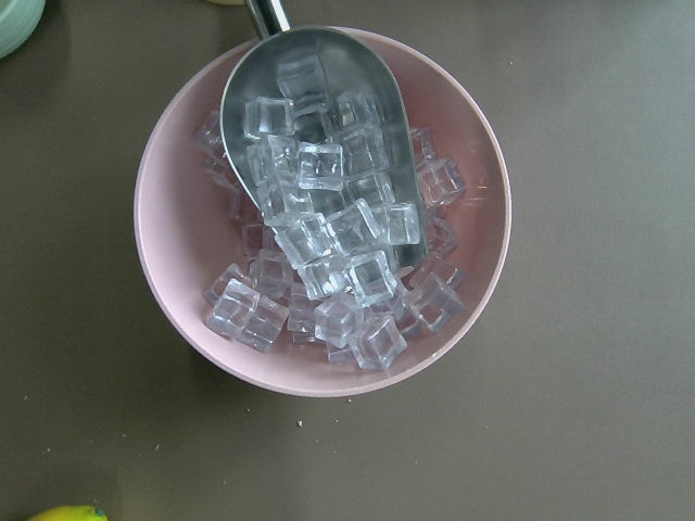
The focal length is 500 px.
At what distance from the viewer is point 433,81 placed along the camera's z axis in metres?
0.28

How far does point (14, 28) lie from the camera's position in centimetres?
33.3

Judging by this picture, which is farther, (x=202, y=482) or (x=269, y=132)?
(x=202, y=482)

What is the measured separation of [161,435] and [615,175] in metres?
0.38

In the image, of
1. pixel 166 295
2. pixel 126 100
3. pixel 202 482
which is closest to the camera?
pixel 166 295

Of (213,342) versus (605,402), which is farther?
(605,402)

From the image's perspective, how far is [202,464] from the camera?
344 mm

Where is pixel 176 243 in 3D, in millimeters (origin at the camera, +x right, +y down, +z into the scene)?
(-100, -9, 290)

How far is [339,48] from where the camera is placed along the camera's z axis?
262 millimetres

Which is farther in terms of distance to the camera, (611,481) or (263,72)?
(611,481)

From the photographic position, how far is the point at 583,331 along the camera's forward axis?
359mm

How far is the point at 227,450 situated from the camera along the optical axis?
34.5 cm

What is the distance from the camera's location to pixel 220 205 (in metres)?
0.34

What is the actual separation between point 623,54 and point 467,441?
312 millimetres

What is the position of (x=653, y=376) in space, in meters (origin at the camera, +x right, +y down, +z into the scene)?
(0.217, 0.084, 0.357)

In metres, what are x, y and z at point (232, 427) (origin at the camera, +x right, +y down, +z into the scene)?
(-0.080, 0.116, 0.347)

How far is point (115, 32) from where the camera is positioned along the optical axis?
0.38 metres

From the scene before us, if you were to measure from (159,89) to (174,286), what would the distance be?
0.18 m

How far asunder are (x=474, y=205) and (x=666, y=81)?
0.21 m

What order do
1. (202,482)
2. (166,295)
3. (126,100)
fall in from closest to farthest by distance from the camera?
(166,295) → (202,482) → (126,100)

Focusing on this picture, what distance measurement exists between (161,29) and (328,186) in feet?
0.69

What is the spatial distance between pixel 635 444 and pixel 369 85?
30.5cm

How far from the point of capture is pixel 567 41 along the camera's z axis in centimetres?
38.3
